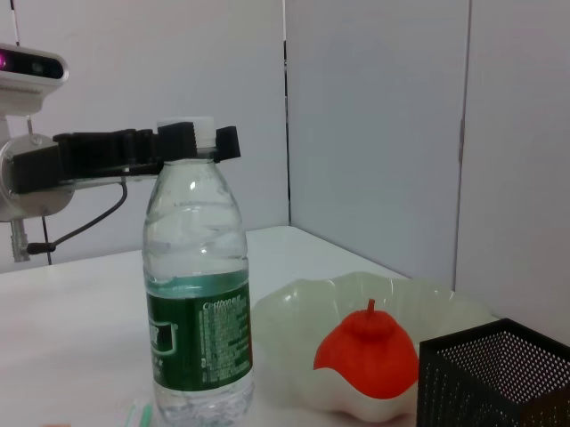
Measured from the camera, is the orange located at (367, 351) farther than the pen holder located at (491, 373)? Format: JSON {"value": true}
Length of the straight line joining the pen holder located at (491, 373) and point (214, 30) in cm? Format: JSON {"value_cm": 67.3}
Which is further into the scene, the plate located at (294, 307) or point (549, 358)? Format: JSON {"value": "plate located at (294, 307)"}
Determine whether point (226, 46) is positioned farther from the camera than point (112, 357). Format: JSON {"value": true}
